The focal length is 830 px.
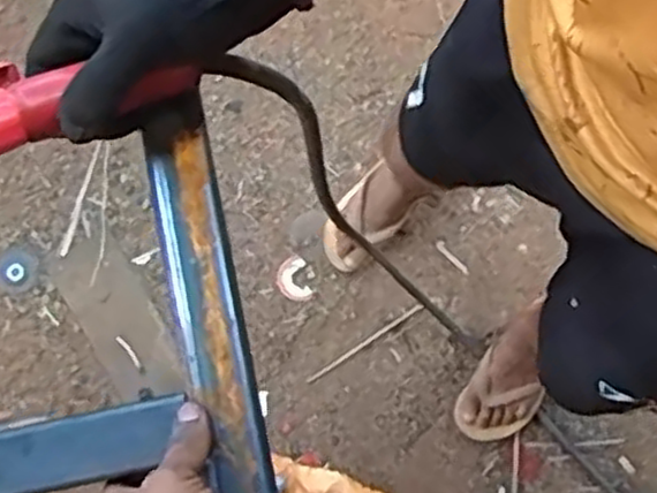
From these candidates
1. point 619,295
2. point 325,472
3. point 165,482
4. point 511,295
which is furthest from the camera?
point 511,295

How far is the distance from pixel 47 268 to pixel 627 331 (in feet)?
3.28

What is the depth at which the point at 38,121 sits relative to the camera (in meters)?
0.44

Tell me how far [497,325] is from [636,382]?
672mm

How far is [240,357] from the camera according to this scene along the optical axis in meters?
0.48

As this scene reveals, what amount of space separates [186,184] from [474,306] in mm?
944

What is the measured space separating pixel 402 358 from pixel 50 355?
57.6 cm

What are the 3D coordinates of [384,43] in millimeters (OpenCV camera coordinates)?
(99, -363, 1477)

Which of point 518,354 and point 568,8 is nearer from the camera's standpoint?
point 568,8

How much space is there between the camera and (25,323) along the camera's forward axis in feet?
4.41

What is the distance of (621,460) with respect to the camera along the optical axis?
1319 millimetres

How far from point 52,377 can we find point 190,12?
3.375 ft

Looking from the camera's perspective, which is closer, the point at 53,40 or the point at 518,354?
the point at 53,40

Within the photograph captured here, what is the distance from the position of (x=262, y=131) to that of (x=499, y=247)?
44.5 cm

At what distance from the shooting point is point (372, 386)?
1.34 meters

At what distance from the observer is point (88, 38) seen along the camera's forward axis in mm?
447

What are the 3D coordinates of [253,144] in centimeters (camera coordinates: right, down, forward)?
(-13.0, -17.6, 141.7)

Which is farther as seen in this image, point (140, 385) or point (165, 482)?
point (140, 385)

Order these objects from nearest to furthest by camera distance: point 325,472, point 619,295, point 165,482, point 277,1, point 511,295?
1. point 165,482
2. point 277,1
3. point 619,295
4. point 325,472
5. point 511,295

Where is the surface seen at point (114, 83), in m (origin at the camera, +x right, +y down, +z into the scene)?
(-0.113, -0.086, 0.429)

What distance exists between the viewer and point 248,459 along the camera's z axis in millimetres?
468

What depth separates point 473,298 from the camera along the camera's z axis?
4.531 feet

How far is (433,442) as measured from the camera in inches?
51.76
